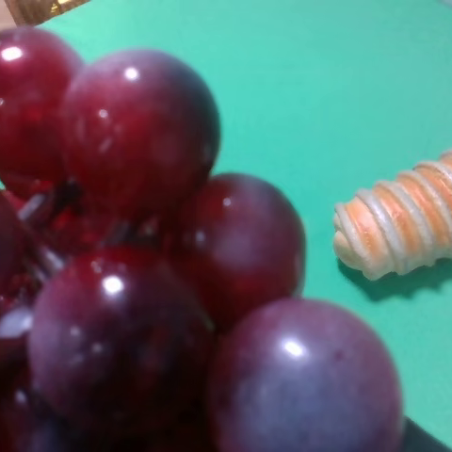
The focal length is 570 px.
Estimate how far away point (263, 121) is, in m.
0.455
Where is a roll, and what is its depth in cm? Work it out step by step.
Pixel: (422, 221)
Opposite edges: (403, 171), (441, 258)
Size in pixels = sqrt((441 - 403)^2 + (258 - 171)^2) = 95 px
Actual size ≈ 5.5 cm
Distance from the camera = focal length * actual size / size in pixels = 570 * 5.5 / 95 = 33.0 cm
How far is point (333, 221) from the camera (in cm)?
34.4
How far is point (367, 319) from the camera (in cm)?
32.8
